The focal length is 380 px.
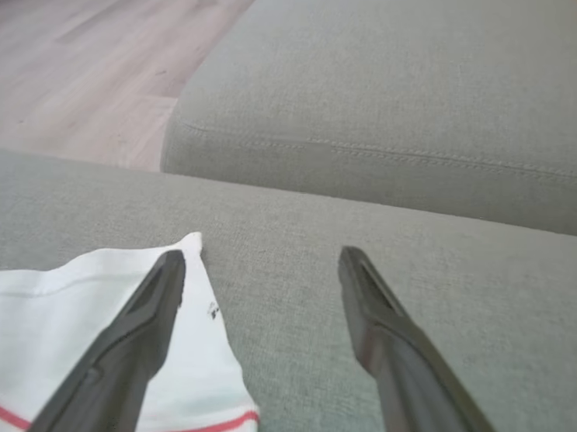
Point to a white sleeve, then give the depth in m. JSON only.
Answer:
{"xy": [70, 308], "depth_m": 0.182}

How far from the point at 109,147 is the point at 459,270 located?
3.057 ft

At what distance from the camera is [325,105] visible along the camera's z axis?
0.407 m

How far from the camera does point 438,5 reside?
21.88 inches

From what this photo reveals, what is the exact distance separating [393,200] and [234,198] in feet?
0.611

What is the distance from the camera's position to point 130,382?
0.220 ft

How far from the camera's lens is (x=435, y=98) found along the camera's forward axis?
1.321ft

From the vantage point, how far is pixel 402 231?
25.5 cm

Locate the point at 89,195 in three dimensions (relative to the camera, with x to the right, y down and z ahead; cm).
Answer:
(-14.8, -1.5, 27.5)

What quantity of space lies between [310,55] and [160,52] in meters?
1.072

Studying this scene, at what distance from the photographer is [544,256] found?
9.67 inches

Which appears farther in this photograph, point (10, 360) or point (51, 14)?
point (51, 14)

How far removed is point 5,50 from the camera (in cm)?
139.6

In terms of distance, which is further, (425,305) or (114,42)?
(114,42)

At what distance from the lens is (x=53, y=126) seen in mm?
1019

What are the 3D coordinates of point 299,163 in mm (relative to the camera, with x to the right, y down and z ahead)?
(11, -55, 404)

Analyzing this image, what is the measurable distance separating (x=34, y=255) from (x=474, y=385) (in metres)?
0.252

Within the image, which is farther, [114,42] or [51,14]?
[51,14]
